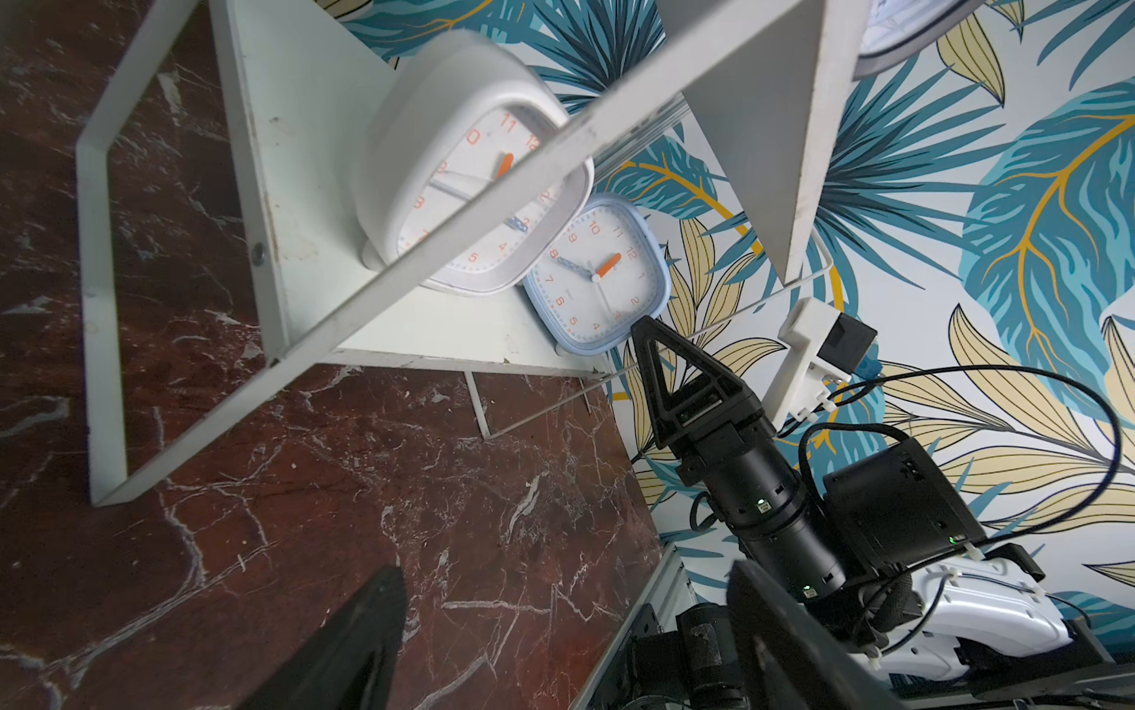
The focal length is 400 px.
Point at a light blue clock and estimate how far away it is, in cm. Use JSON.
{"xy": [596, 282], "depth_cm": 28.9}
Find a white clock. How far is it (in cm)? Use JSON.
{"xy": [470, 112], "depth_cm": 13.1}
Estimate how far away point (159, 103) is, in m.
0.29
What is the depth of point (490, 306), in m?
0.24
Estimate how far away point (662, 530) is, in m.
0.80
